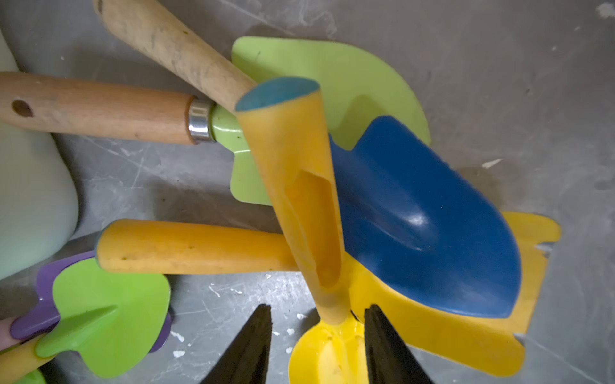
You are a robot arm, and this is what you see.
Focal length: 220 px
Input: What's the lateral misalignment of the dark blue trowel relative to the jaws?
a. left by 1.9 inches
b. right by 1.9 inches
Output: b
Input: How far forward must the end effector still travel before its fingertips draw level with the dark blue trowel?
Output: 0.6 inches
